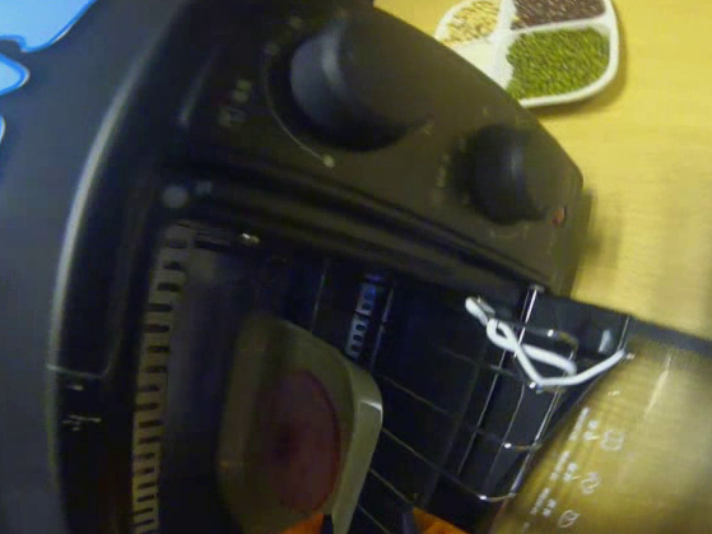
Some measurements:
Prompt: How far into the scene is the spot at pixel x=487, y=458, counting from the camera?
[1] 9.5 inches [2] 5.2 inches [3] 2.8 inches
Response: 2

Prompt: Estimate, in the real 3D scene, the distance from the spot at pixel x=387, y=166 to the spot at pixel x=608, y=467.
[1] 6.5 inches [2] 1.0 inches [3] 1.9 inches [4] 3.5 inches
Response: 1

Prompt: Is it more than 6.1 inches from the camera to the spot at pixel x=101, y=210?
[1] No [2] Yes
Response: 1

Prompt: Calculate the distance from the spot at pixel x=487, y=458 to the spot at pixel x=581, y=227.
[1] 10.5 inches [2] 5.1 inches
Response: 2

Prompt: At what distance from the camera does the spot at pixel x=569, y=84 appear?
[1] 1.9 inches [2] 7.5 inches [3] 0.9 inches [4] 3.7 inches
Response: 2

Prompt: Depth estimate for the spot at pixel x=387, y=166, please.
[1] 4.0 inches [2] 8.3 inches
Response: 1

Prompt: What's the distance to the spot at pixel x=608, y=467 from the camera position?
[1] 9.5 inches [2] 5.3 inches
Response: 2

Prompt: Using depth, how far is the spot at pixel x=569, y=84 from the spot at pixel x=608, y=288?
[1] 3.4 inches [2] 12.7 inches [3] 8.2 inches [4] 5.3 inches
Response: 4

